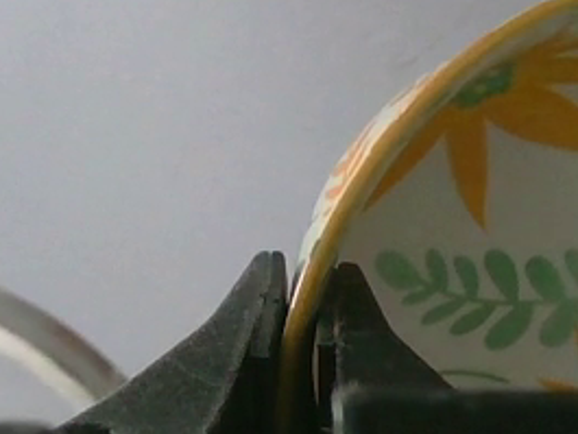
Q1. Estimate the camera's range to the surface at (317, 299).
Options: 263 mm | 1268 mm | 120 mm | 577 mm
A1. 120 mm

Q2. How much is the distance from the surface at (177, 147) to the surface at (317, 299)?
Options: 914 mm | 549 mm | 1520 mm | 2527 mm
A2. 549 mm

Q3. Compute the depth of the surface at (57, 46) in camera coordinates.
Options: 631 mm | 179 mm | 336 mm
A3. 631 mm

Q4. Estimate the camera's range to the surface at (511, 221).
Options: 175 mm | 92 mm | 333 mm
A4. 175 mm

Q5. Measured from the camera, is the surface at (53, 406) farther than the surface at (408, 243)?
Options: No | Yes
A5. Yes

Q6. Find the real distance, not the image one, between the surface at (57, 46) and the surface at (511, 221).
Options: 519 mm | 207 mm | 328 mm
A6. 519 mm

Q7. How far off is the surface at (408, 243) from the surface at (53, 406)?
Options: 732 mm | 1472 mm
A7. 732 mm

